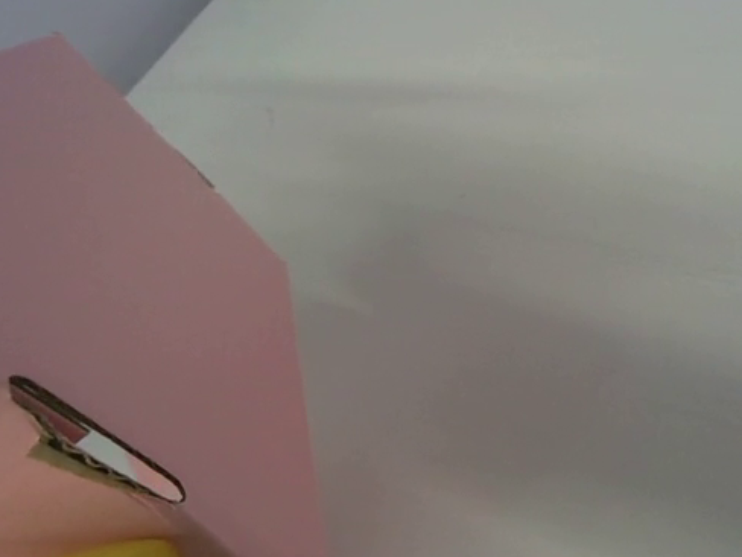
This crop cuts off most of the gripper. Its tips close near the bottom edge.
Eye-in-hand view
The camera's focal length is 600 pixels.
Quick one: lateral offset from the jaws to the paper box at <134, 297> (millimetres)?
69 mm left

For pointing straight at the paper box at <134, 297>, is the needed shift up or down in the camera frame?
up

Robot, how far forward along the tool axis is the paper box at <134, 297> from your fingertips (millimetres)?
46 mm

